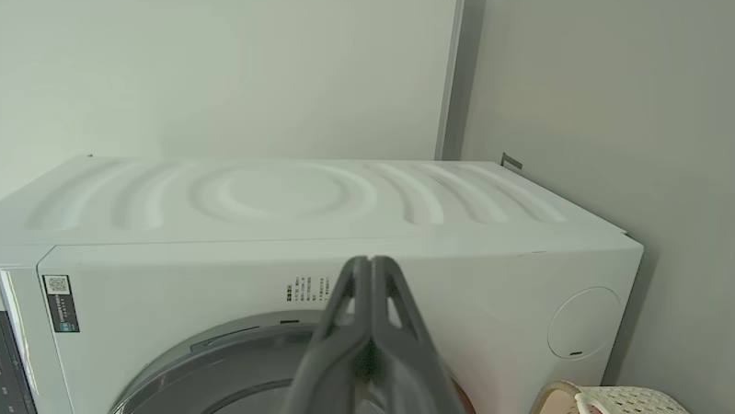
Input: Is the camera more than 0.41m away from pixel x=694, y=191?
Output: yes
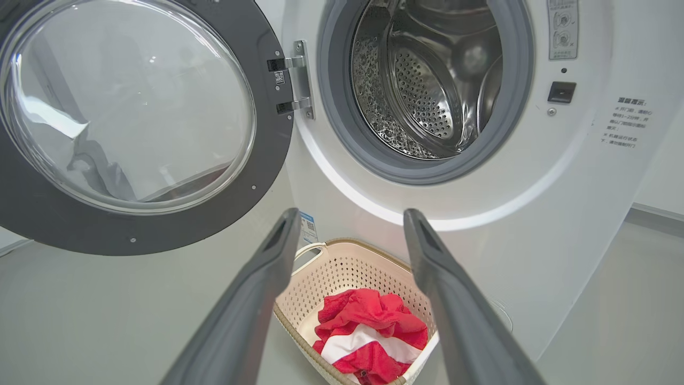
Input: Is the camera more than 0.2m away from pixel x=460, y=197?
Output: yes
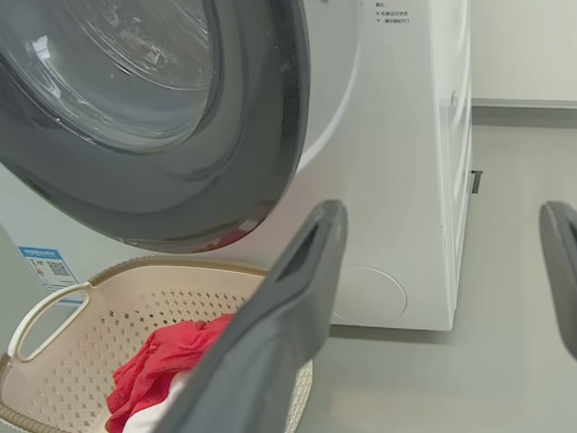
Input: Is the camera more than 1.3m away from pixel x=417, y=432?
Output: no
